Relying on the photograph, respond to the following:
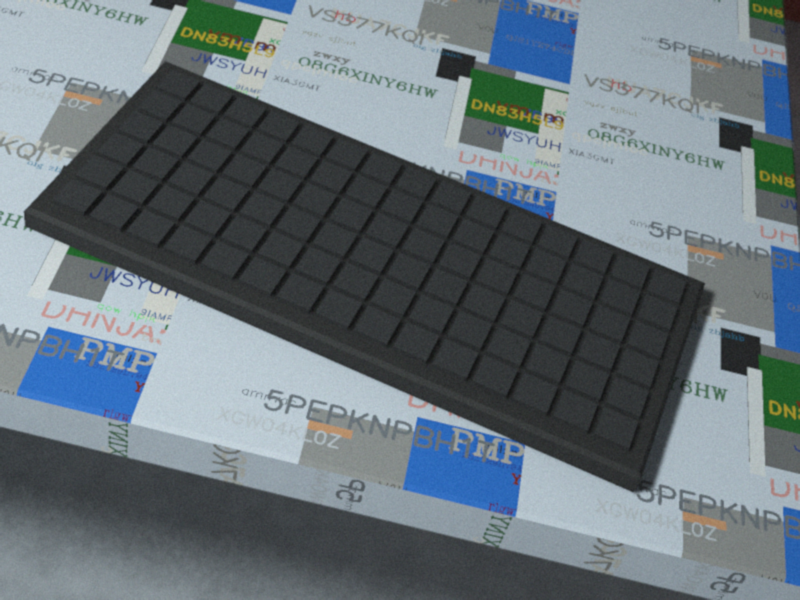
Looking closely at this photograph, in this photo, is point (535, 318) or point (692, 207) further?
point (692, 207)

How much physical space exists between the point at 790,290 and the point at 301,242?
0.835ft

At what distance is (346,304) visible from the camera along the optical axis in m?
0.561

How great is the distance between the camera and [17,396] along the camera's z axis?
52.2 cm

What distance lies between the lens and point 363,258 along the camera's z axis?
0.581 metres

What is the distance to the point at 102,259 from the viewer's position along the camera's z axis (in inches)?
22.51

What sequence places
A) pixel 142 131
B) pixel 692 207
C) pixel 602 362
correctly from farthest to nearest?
pixel 692 207 → pixel 142 131 → pixel 602 362

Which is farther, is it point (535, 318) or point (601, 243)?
point (601, 243)

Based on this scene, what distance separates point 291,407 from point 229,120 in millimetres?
169

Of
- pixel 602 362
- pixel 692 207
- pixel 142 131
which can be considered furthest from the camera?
pixel 692 207

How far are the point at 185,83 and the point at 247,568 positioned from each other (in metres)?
0.948

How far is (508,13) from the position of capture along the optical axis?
0.758 m

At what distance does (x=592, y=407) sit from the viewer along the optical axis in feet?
1.793

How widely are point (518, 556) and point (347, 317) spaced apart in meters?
1.062

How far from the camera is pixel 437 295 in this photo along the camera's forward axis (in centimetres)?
57.4

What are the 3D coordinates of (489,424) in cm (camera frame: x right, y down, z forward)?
(3.9, 5.4, 54.5)

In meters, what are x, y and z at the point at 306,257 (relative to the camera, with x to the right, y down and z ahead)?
(-0.043, -0.020, 0.575)

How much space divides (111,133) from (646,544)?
1.044 feet

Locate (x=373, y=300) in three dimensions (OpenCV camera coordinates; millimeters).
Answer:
(-12, 0, 565)

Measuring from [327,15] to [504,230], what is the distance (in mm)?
199

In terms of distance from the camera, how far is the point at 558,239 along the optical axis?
61.2 cm

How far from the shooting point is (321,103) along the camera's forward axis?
67.4 centimetres
